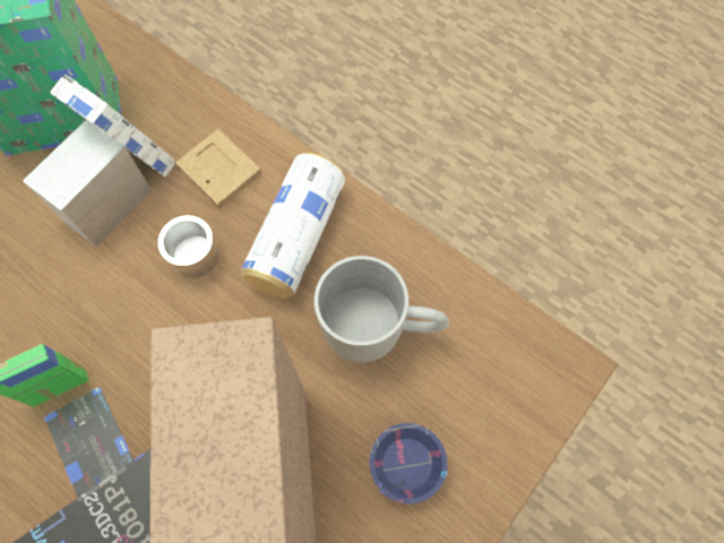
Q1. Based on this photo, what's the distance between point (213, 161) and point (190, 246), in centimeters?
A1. 9.4 centimeters.

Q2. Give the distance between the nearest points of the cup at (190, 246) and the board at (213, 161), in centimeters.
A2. 3.2 centimeters.

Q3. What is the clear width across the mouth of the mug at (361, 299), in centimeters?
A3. 7.3 centimeters.

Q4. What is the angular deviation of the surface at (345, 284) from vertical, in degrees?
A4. 3 deg.

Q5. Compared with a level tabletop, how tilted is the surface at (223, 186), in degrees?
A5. 0 deg.

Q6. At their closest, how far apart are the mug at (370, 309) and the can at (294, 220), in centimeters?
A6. 2.7 centimeters.

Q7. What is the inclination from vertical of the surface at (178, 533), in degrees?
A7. 90 deg.

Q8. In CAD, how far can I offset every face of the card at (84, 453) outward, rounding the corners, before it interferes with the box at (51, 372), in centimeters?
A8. 1.0 centimeters.

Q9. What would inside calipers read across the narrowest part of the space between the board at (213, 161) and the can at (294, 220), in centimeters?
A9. 3.6 centimeters.

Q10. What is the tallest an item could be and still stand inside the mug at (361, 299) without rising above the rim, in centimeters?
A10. 7.0 centimeters.

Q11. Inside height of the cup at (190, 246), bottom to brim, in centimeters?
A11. 3.5 centimeters.

